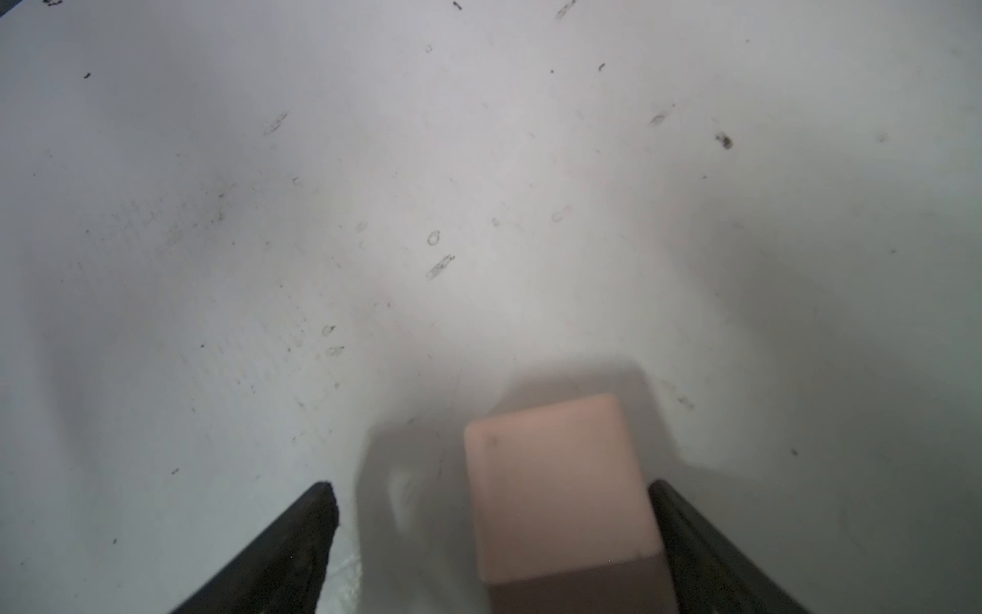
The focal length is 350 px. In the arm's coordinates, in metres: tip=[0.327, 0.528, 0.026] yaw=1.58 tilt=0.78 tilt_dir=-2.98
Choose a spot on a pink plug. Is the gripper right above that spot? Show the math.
Pink plug: at (558, 479)
Where the gripper would land: (485, 498)
Error right in the picture ≈ 0.019 m
Error up in the picture ≈ 0.007 m
Picture right, in the arm's axes = (cos(yaw), sin(yaw)) = (cos(1.58), sin(1.58)) = (-0.009, 1.000)
Picture up, in the arm's axes = (-sin(yaw), cos(yaw)) = (-1.000, -0.009)
Move = error right × picture right + error up × picture up = 0.019 × (-0.009, 1.000) + 0.007 × (-1.000, -0.009) = (-0.007, 0.019) m
Goal = tip + move = (0.327, 0.528) + (-0.007, 0.019) = (0.320, 0.547) m
Length of the move = √((-0.007)² + 0.019²) = 0.02025 m
Lined up (within 0.02 m)? 0.02025 ≥ 0.02, so no
